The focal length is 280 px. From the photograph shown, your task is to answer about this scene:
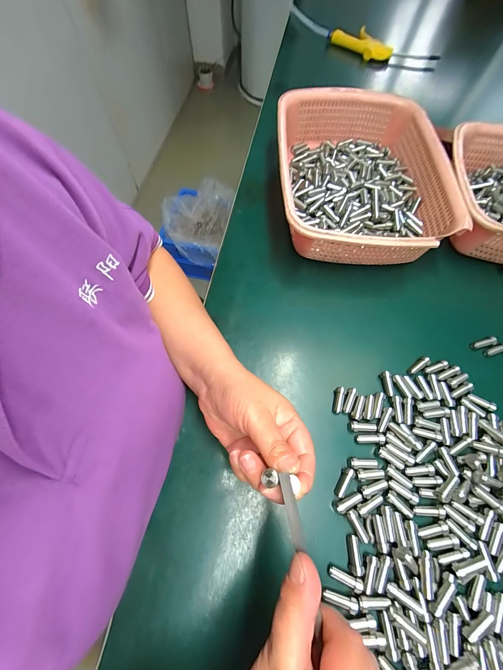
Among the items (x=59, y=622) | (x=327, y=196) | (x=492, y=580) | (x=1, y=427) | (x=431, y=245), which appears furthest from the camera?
(x=327, y=196)

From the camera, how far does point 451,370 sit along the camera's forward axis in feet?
1.014

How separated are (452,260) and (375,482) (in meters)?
0.314

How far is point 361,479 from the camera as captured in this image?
0.262 metres

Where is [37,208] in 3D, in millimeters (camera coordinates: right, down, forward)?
(-124, -73, 163)

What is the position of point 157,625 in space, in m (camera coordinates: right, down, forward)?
(-0.073, 0.225, 0.218)

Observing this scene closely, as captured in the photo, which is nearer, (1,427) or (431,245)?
(1,427)

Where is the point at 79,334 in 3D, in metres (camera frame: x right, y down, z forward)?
(-0.111, 0.000, 0.181)

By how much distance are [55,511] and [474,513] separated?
33.3cm

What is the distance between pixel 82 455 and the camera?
18.4 centimetres

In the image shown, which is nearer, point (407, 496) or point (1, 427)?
point (1, 427)

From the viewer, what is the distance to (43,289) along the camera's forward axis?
0.165m

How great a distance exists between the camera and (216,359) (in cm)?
24.8

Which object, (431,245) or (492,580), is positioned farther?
(431,245)

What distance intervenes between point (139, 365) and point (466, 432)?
321 mm

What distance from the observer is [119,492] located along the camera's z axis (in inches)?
8.06

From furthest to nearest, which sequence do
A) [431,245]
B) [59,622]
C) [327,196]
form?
[327,196] > [431,245] > [59,622]

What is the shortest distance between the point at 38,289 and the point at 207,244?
985mm

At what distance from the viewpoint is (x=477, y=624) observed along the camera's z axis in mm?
216

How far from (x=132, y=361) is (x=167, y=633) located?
0.211 meters

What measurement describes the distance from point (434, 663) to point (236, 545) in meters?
0.165

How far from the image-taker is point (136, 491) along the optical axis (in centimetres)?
22.1

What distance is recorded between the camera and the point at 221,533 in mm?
246
